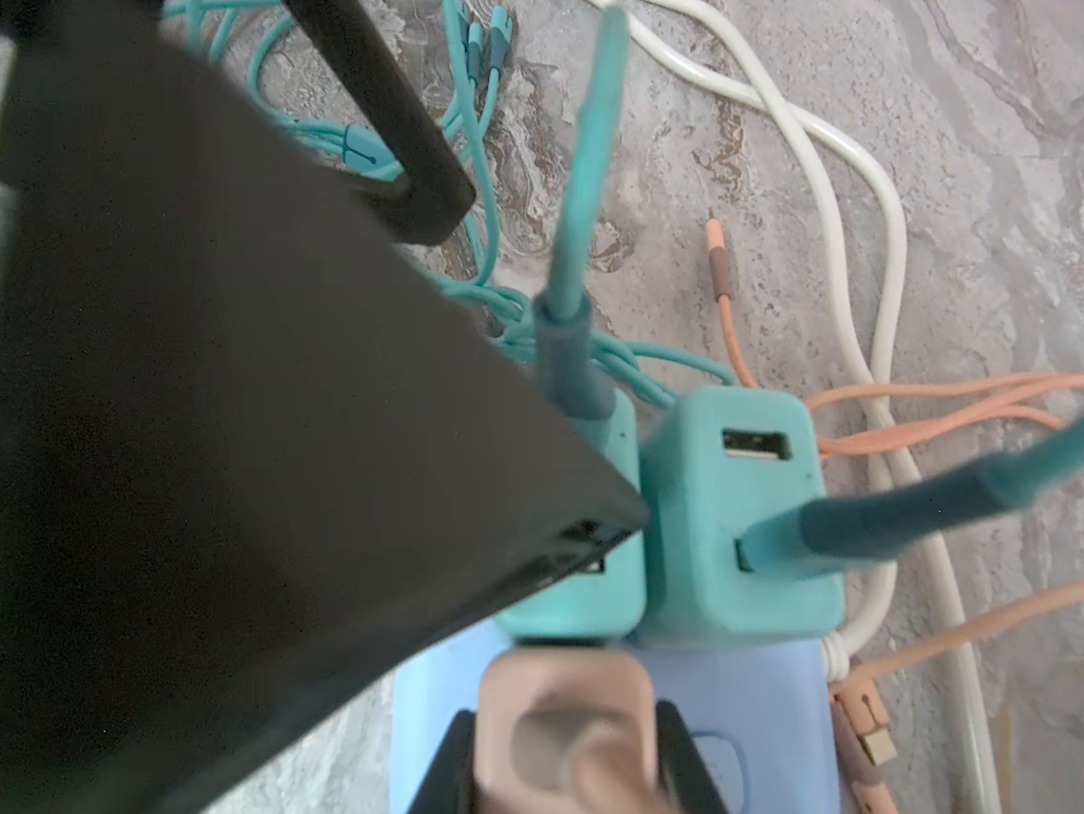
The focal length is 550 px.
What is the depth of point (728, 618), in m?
0.08
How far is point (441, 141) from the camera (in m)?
0.11
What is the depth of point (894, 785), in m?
0.14
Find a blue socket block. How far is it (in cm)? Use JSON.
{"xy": [729, 461], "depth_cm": 9.2}
